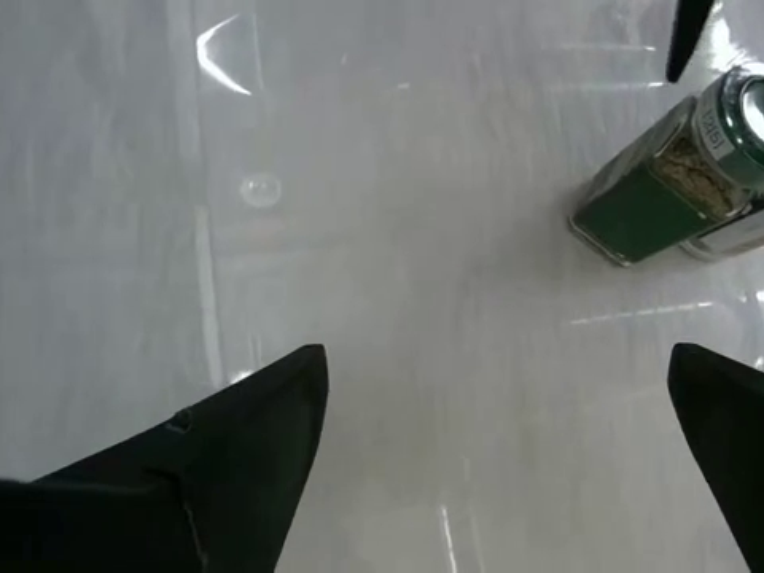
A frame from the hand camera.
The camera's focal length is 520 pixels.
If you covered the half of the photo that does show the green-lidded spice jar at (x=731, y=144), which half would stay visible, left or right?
left
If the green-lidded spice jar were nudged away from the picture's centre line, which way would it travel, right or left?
right
